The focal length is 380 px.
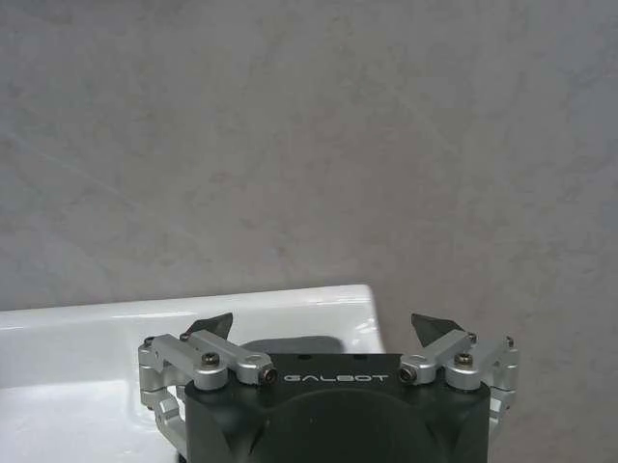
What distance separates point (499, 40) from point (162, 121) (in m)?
0.225

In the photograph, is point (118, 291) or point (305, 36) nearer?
point (305, 36)

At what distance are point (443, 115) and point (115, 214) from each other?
0.256m

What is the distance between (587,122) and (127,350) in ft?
1.301

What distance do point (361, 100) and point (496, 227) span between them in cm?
14.9

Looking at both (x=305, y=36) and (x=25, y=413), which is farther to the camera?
(x=25, y=413)

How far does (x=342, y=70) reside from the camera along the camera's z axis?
238 millimetres

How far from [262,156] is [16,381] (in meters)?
0.308

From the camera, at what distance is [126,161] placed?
0.282 metres

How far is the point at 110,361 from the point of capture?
0.335m

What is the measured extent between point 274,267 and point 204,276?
0.200 ft

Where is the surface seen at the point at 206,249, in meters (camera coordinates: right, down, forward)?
(-0.080, 0.013, 0.313)

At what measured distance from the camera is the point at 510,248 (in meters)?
0.306

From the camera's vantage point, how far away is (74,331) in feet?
1.059

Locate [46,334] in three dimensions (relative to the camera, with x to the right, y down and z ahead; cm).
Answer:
(-21.9, 8.7, 32.2)

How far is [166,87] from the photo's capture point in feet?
0.842

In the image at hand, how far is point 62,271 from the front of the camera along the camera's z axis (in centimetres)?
32.0

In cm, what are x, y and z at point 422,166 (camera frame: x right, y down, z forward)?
(8.7, -4.9, 27.5)

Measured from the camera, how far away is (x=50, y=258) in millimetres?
316

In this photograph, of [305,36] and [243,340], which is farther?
[243,340]

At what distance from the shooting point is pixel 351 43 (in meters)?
0.229
